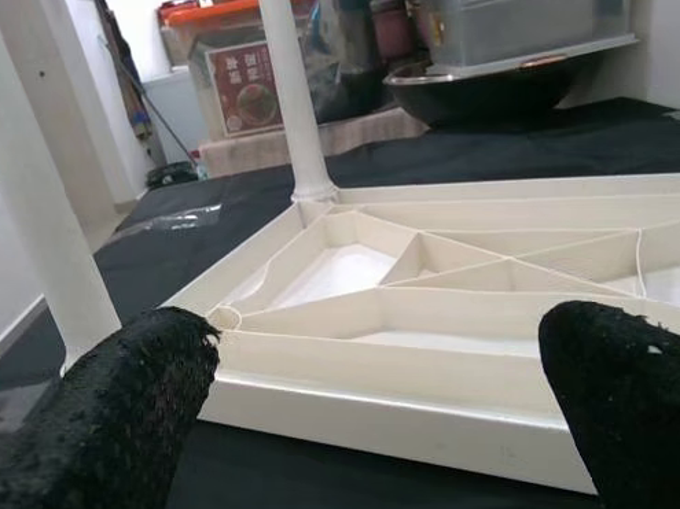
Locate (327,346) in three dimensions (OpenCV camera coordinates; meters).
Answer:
(-0.007, 0.051, 0.309)

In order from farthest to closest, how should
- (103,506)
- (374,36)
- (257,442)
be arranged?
(374,36), (257,442), (103,506)

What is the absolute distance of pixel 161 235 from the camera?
0.660 meters

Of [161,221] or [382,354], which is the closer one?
[382,354]

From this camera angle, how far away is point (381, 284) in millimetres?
394

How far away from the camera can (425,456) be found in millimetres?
247

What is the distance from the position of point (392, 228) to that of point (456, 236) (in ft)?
0.218

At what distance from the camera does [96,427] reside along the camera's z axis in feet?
0.207

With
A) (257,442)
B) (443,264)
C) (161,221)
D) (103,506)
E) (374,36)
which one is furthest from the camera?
(374,36)

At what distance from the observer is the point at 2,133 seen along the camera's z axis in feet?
0.901

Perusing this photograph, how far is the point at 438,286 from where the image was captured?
37.1cm

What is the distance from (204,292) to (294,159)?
0.722ft

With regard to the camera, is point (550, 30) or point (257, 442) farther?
point (550, 30)

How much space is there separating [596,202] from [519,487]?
29.0 centimetres

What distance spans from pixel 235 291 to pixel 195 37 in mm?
910

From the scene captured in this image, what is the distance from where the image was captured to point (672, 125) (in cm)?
70.1

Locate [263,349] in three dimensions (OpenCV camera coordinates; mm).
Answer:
(-44, 55, 323)

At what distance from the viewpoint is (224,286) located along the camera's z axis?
43.8 centimetres

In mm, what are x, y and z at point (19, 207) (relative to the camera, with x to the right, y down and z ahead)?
(-163, -24, 285)

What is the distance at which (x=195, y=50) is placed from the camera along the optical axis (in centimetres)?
120.0

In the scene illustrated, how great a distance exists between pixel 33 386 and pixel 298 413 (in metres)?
0.224

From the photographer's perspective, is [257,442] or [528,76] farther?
[528,76]

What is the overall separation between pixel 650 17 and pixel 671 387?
34.54 inches
